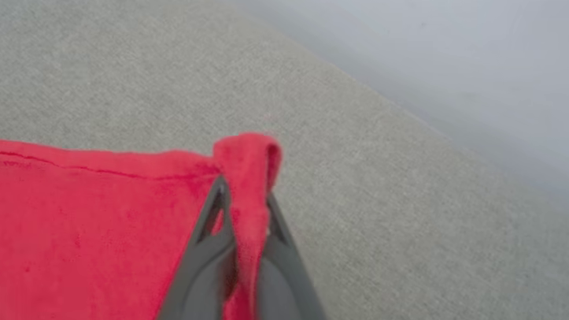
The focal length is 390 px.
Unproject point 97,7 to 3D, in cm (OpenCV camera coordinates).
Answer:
(-18.0, -14.8, 35.1)

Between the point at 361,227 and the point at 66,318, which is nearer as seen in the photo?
the point at 66,318

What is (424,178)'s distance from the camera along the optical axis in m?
0.31

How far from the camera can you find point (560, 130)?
0.46 metres

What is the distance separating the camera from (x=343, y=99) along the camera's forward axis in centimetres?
34.8

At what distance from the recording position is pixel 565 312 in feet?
0.91

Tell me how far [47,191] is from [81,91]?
107mm

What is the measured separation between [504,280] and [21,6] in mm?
460

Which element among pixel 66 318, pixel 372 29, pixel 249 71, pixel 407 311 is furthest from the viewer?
pixel 372 29

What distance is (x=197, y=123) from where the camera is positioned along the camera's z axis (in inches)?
11.63

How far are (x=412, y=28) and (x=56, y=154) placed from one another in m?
0.41

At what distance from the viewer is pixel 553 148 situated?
1.565 feet

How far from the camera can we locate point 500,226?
0.996 feet

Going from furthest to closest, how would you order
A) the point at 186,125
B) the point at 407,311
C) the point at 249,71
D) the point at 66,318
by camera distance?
the point at 249,71
the point at 186,125
the point at 407,311
the point at 66,318

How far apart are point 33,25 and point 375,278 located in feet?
1.16

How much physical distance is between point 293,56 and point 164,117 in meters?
0.15

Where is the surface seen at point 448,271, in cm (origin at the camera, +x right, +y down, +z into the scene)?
(10.9, 7.5, 27.2)

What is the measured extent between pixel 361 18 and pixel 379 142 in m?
0.24

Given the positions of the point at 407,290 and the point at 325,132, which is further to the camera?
the point at 325,132

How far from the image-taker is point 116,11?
0.35 m

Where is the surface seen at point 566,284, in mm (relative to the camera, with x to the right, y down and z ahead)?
(197, 87, 289)

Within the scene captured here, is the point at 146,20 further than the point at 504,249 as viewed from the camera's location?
Yes

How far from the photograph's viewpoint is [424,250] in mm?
276
